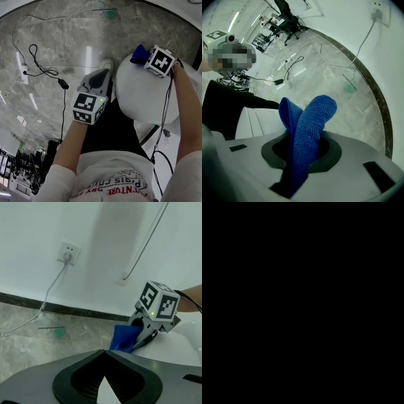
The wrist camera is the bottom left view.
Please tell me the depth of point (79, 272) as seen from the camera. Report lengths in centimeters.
45.4 centimeters
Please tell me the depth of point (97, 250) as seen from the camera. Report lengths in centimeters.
39.6 centimeters
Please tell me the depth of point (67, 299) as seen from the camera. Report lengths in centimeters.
55.8 centimeters
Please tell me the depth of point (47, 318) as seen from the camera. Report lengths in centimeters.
53.8 centimeters
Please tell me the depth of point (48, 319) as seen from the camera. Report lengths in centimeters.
53.8 centimeters
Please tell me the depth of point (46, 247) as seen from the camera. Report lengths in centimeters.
32.4 centimeters
